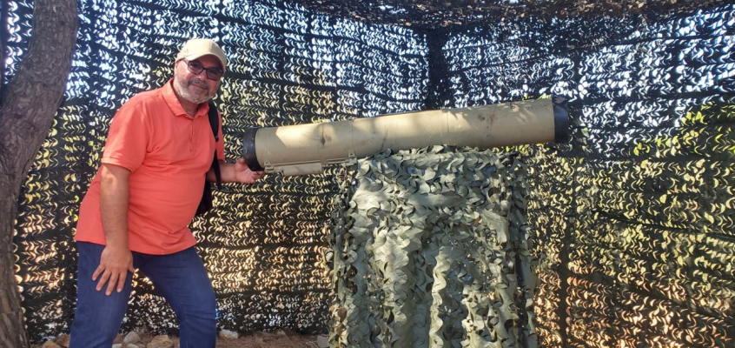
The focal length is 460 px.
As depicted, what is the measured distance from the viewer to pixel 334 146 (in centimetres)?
212

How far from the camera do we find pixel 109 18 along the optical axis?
2.91m

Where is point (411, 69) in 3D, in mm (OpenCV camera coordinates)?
(357, -852, 3770)

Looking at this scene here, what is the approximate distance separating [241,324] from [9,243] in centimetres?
152

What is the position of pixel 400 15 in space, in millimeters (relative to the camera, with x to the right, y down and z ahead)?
(241, -1173, 3428)

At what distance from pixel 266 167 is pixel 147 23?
153 cm

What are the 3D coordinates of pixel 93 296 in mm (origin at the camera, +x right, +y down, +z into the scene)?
(-1165, 519, 1969)

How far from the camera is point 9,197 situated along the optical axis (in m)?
2.53

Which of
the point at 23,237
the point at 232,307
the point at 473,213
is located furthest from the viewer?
the point at 232,307

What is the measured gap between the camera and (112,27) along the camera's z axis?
2.92 meters

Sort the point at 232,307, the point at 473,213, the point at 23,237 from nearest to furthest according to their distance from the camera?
the point at 473,213 → the point at 23,237 → the point at 232,307

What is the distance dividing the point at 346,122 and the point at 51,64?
183 cm

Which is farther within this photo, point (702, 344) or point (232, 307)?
point (232, 307)

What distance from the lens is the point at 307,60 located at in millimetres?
3520

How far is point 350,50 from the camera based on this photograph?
3.62 meters

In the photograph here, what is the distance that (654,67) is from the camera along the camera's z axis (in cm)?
247

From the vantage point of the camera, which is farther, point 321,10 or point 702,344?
point 321,10

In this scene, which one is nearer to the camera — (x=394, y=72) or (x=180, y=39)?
(x=180, y=39)

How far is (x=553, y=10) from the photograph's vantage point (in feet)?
9.18

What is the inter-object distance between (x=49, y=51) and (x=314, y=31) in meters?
1.72

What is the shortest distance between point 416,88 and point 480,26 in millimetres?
696

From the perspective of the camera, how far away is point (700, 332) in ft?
7.41

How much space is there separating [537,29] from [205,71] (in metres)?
2.11
